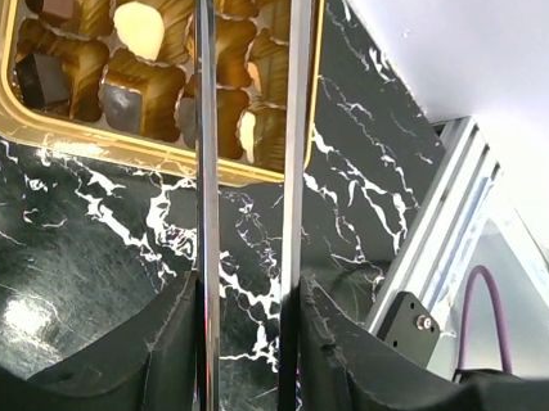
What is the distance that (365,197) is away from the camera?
0.442 meters

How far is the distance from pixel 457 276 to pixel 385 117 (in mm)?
185

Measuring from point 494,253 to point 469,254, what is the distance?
5.3 centimetres

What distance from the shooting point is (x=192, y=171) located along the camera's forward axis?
0.317 metres

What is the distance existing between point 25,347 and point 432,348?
363mm

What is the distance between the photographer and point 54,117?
22.4 cm

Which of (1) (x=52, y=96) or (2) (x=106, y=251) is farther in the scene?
(2) (x=106, y=251)

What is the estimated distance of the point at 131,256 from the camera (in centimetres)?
30.3

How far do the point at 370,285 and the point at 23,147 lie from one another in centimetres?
29.9

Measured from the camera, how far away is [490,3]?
44.2cm

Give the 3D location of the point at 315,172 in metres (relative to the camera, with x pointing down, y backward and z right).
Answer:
(-0.026, -0.404, 0.033)

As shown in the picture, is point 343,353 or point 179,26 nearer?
point 343,353

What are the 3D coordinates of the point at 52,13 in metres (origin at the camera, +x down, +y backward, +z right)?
(-0.093, -0.240, -0.107)

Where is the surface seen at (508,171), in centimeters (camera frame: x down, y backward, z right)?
(-3.9, -59.6, 27.3)

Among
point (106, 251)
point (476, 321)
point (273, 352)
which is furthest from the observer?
point (476, 321)

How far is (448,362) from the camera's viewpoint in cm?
50.4

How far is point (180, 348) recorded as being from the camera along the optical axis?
0.321 feet

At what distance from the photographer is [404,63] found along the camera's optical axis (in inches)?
21.14

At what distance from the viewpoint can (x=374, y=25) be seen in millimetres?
497

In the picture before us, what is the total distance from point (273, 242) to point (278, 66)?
0.126 meters

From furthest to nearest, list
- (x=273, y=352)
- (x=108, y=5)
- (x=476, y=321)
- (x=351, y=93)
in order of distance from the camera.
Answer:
(x=476, y=321), (x=351, y=93), (x=273, y=352), (x=108, y=5)

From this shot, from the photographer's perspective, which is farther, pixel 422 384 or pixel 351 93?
pixel 351 93

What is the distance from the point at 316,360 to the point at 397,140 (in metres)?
0.409
